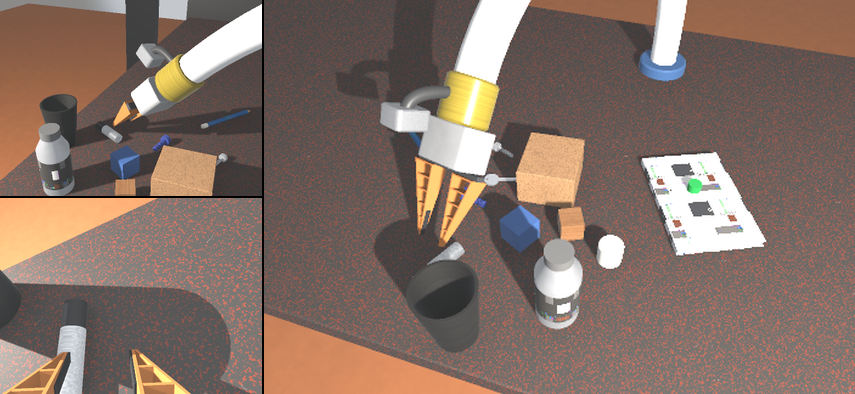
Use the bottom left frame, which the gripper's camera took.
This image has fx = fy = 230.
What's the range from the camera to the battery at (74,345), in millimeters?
Estimated at 149 mm.
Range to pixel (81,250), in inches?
About 8.1 in from the camera.
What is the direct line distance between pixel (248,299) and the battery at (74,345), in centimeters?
Around 12.3 cm, point to point.
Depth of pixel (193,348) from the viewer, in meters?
Pixel (193,348) sits about 0.152 m away.
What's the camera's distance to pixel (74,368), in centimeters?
14.3 cm or so.
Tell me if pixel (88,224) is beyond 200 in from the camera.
No
